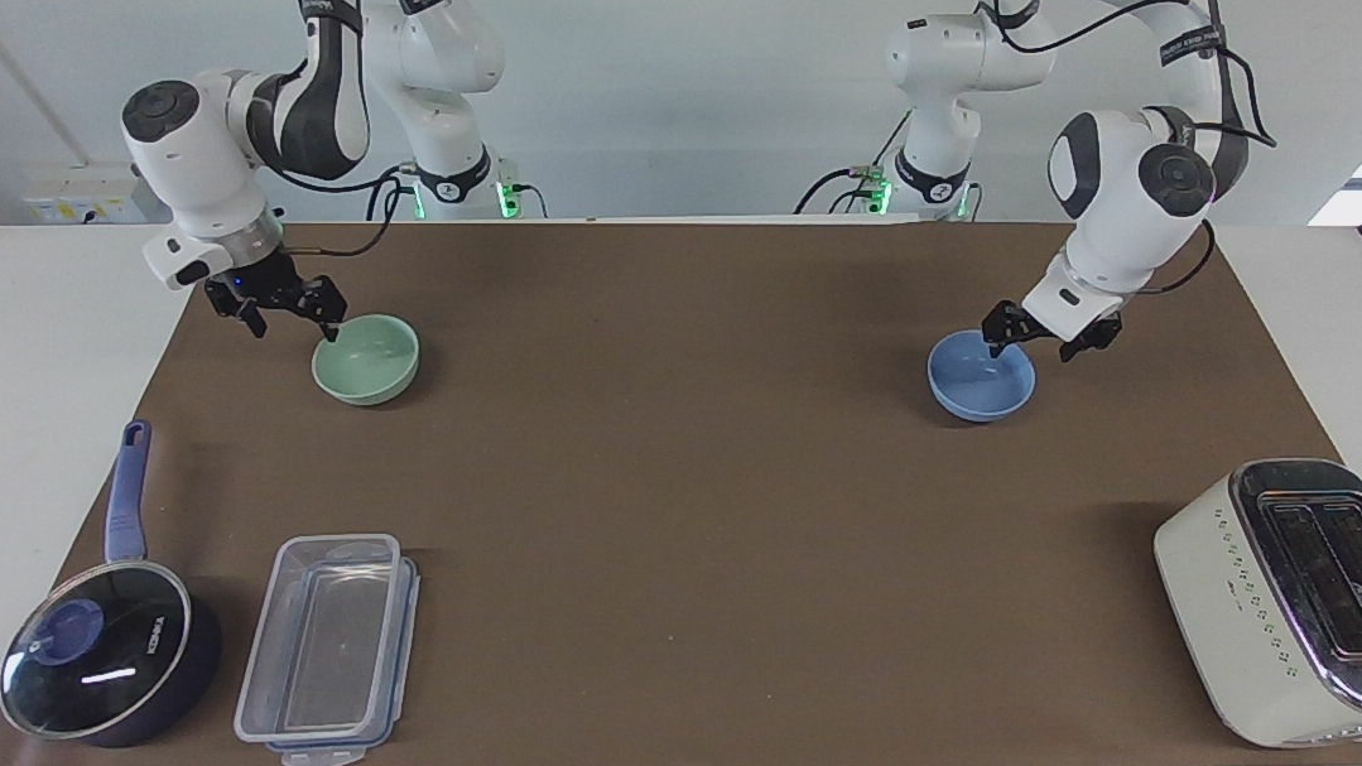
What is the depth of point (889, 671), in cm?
85.1
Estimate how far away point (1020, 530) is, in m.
0.95
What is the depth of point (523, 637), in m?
0.86
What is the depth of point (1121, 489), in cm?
98.5
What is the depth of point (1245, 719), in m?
0.78
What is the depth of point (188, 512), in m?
0.94
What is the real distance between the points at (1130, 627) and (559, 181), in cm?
156.7
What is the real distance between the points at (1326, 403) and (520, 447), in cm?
110.6
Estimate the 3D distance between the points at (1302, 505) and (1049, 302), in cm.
32.5
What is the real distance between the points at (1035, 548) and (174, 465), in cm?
106.9
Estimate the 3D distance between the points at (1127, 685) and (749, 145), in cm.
143.3
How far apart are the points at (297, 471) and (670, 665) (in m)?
0.53
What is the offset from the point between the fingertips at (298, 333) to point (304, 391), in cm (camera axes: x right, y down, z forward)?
-1.9, 7.5, 5.3
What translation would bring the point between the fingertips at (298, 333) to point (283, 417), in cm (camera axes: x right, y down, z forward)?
-3.9, 10.8, 3.6
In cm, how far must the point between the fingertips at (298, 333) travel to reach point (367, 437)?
15.7
